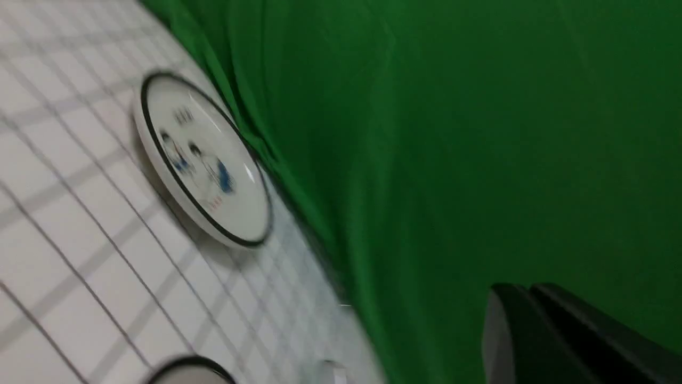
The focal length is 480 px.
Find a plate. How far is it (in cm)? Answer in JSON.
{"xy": [202, 159], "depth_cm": 47.8}
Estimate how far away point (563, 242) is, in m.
0.627
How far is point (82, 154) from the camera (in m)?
0.336
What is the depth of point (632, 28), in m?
0.521
